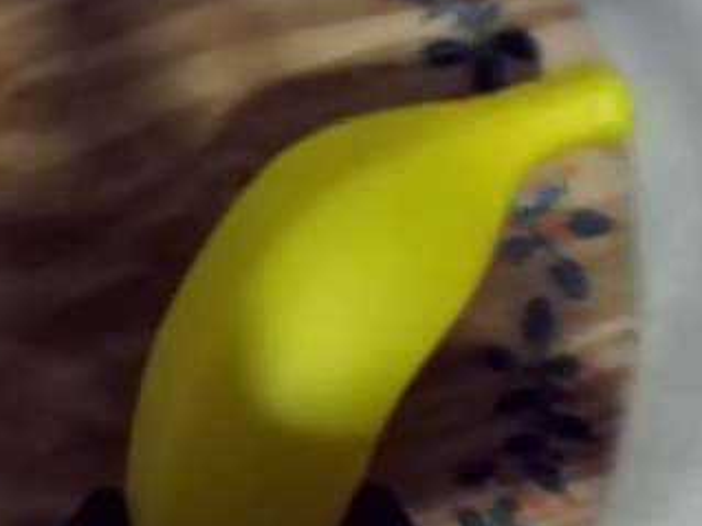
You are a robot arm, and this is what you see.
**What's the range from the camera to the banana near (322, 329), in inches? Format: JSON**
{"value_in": 4.2}

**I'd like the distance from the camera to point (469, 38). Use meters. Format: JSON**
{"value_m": 0.137}

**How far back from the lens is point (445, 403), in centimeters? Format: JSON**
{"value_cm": 15.3}

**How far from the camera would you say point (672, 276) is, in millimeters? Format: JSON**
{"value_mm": 162}

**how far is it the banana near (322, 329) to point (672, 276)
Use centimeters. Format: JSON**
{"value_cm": 8.8}

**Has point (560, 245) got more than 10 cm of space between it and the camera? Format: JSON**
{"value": true}

